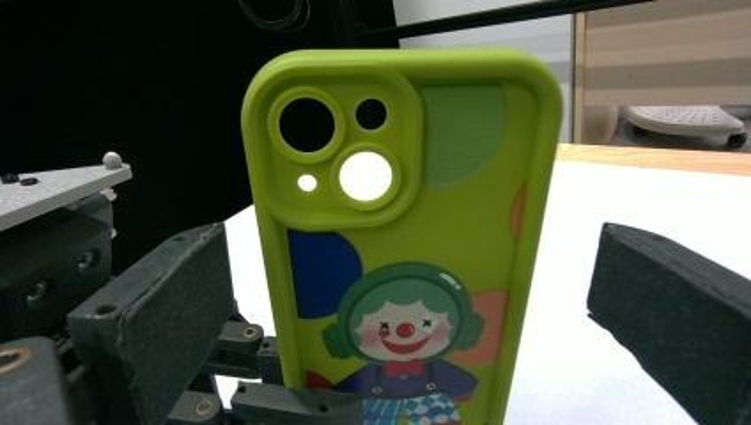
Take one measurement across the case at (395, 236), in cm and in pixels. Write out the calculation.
Physical span ≈ 6.3 cm
Edges: (261, 236), (539, 236)
Apparent span = 539 - 261 = 278 px
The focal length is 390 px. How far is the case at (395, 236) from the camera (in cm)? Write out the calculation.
Distance from the camera = focal length · physical span / apparent span = 390 · 6.3 / 278 = 8.8 cm
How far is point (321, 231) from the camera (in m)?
0.085
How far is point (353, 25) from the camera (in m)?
1.465
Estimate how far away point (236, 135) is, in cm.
140.6
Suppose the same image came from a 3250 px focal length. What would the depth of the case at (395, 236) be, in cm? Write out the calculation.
Distance from the camera = focal length · physical span / apparent span = 3250 · 6.3 / 278 = 73.7 cm
